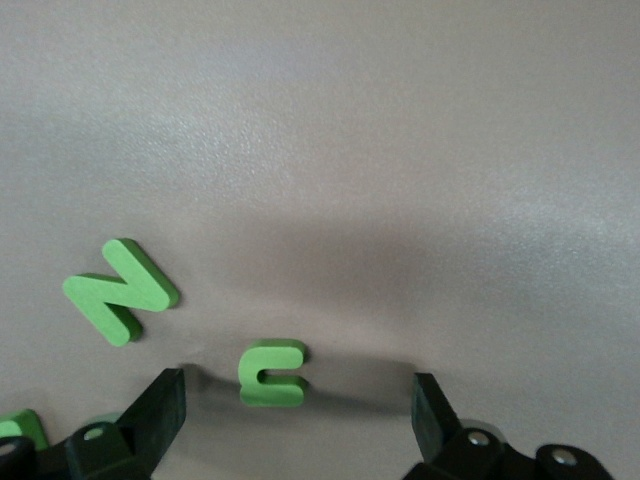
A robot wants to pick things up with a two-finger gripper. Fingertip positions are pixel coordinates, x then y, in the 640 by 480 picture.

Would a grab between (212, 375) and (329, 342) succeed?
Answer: Yes

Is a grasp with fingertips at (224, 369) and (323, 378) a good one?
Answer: Yes

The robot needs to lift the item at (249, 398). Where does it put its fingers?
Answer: [[215, 368], [332, 369]]

